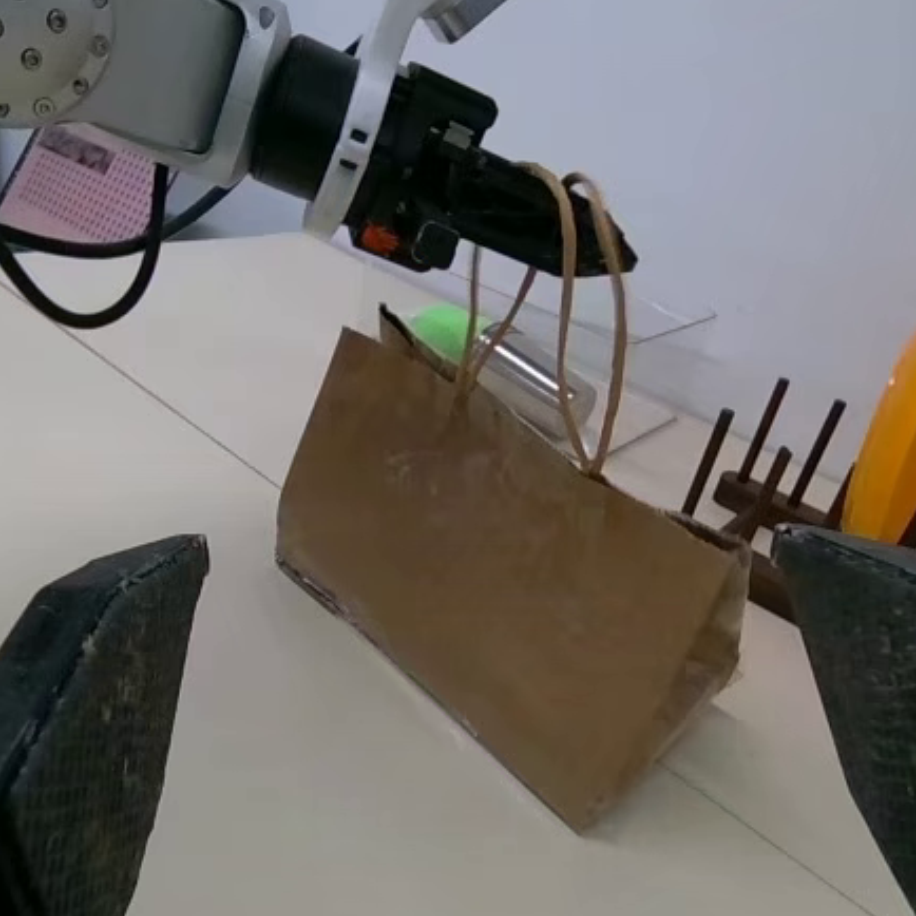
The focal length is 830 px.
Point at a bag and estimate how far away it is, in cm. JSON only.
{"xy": [501, 570], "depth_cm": 31.3}
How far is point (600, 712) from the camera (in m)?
0.290
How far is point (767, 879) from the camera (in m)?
0.297
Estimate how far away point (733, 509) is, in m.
0.557
